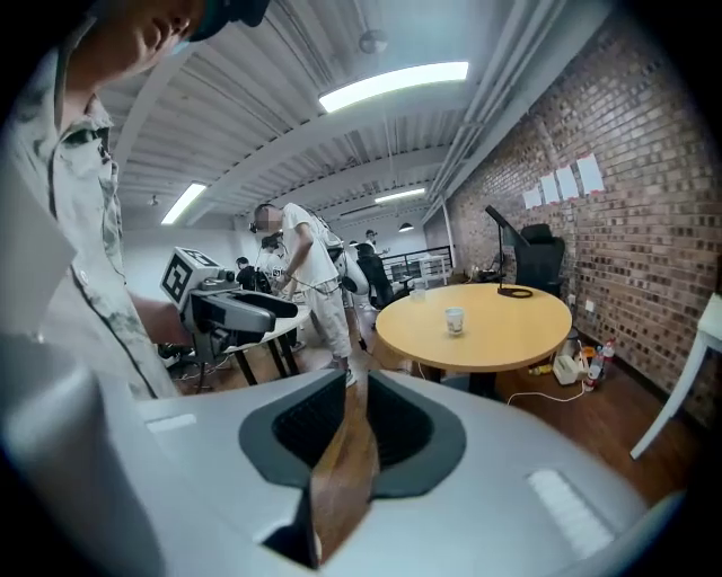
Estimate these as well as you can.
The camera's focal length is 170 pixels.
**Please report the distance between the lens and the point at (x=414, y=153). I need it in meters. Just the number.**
2.625

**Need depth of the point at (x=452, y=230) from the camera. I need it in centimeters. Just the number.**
449.9

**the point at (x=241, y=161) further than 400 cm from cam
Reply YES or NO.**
NO

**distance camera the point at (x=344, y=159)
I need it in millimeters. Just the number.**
2682

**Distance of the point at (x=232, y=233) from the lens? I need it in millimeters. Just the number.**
3752

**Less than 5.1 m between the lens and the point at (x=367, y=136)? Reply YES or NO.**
YES

